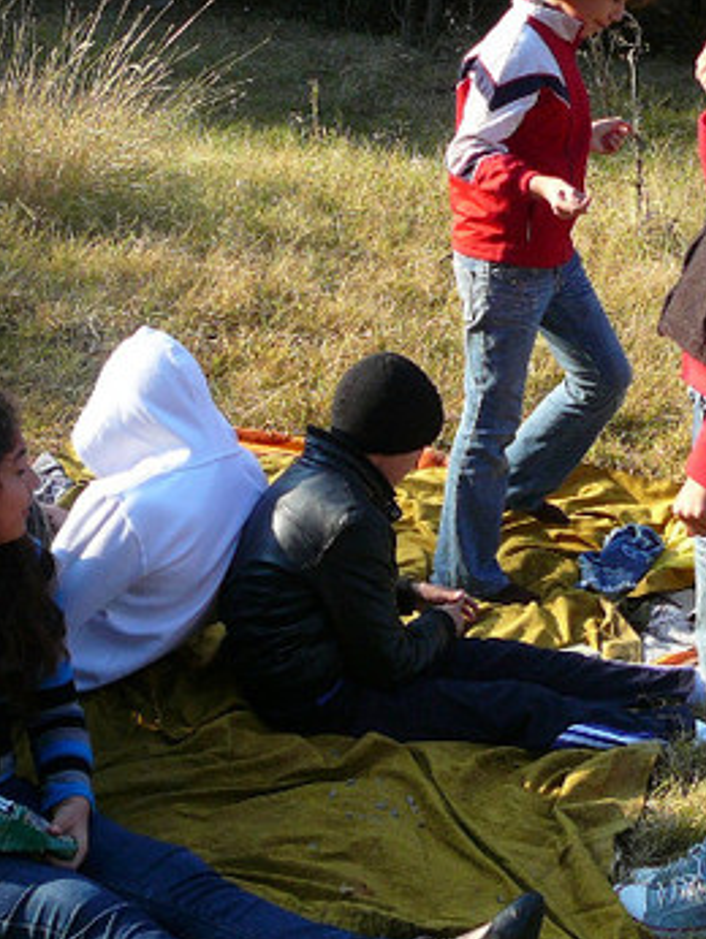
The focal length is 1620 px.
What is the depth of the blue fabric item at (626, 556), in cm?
485.2
